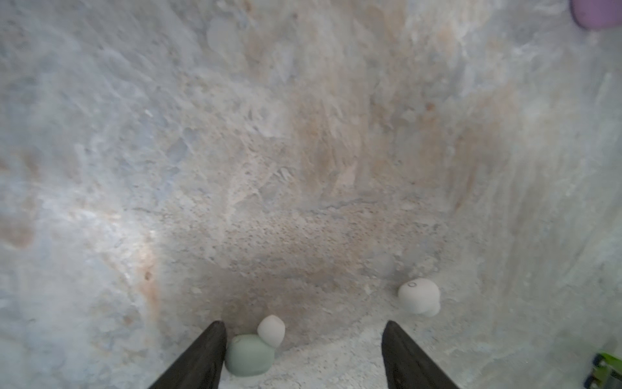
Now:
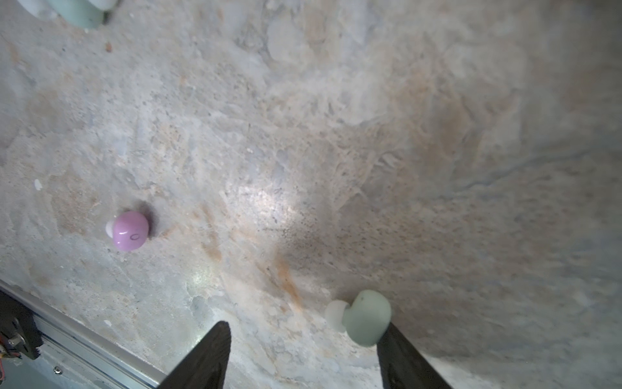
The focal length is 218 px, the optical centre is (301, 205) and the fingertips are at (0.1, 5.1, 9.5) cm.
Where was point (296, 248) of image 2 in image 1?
[175, 239]
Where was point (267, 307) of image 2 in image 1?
[100, 320]
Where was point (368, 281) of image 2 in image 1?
[244, 279]
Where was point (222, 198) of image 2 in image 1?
[76, 155]
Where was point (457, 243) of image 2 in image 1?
[315, 248]
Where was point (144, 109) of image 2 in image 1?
out of view
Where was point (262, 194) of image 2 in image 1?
[148, 167]
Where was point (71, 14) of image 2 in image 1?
out of view
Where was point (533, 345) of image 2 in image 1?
[344, 325]
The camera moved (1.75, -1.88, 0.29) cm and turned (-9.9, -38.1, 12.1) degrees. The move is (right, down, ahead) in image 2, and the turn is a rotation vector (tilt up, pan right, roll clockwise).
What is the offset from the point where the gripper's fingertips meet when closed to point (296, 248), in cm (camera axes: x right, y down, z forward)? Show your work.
In image 1: (175, 239)
Lens distortion: small
Without the rotation = (175, 239) rotated by (9.9, 38.1, -12.1) degrees = (336, 206)
Parallax in y = 206 - 248 = -42 px
Pixels from centre = 206 - 205 = 1 px
Depth = (focal length * move down - pixels from centre * move ahead) / parallax = (218 * (-1.88) - 1 * 0.29) / (-42) = (-409.84 - 0.29) / (-42) = -410.13 / (-42) = 9.8 cm
Right of the camera = (x - centre x) * depth / focal length = (296 - 301) * 9.8 / 218 = -0.2 cm
Down from the camera = (y - centre y) * depth / focal length = (248 - 205) * 9.8 / 218 = 1.9 cm
From the fingertips = (right, down, depth) - fingertips = (-0.2, 1.9, 9.8) - (0.1, 5.1, 9.5) = (-0.3, -3.2, 0.3) cm
Is that point where the fingertips would close? no
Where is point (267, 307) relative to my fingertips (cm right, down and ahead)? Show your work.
In image 1: (100, 320)
Lens distortion: small
Without the rotation = (100, 320) rotated by (9.9, 38.1, -12.1) degrees = (303, 269)
Parallax in y = 269 - 307 = -38 px
Pixels from centre = 269 - 205 = 64 px
Depth = (focal length * move down - pixels from centre * move ahead) / parallax = (218 * (-1.88) - 64 * 0.29) / (-38) = (-409.84 - 18.56) / (-38) = -428.4 / (-38) = 11.3 cm
Right of the camera ~ -1.7 cm
Down from the camera ~ 4.9 cm
From the fingertips = (right, down, depth) - fingertips = (-1.7, 4.9, 11.3) - (0.1, 5.1, 9.5) = (-1.8, -0.2, 1.8) cm
Is that point where the fingertips would close? no
